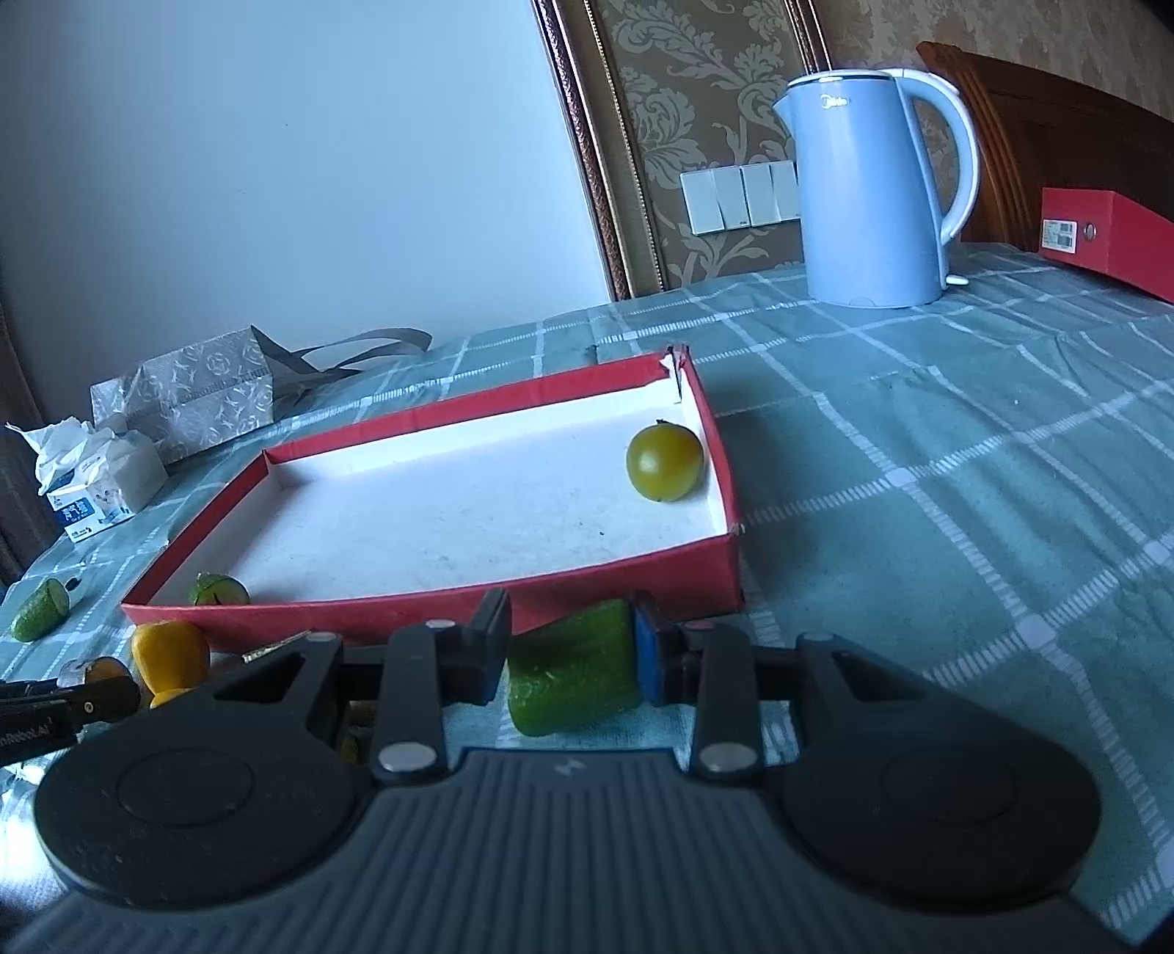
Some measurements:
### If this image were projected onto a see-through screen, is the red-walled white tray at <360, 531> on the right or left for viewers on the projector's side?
left

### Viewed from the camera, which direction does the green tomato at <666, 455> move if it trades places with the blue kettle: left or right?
right

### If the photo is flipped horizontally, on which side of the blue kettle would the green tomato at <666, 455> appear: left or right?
right

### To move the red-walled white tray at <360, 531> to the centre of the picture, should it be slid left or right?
right

